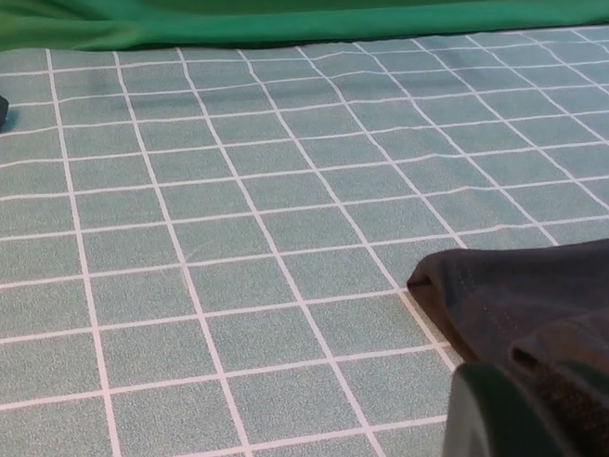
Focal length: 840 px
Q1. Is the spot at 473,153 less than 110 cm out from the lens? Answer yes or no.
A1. yes

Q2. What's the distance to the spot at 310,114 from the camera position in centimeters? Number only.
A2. 55.3

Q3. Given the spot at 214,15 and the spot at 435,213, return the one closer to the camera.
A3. spot at 435,213

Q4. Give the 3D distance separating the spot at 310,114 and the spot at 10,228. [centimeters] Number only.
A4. 21.9

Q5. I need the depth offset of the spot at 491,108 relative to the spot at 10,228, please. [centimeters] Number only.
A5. 16.5

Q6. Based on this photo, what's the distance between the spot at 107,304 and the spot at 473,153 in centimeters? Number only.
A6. 25.7

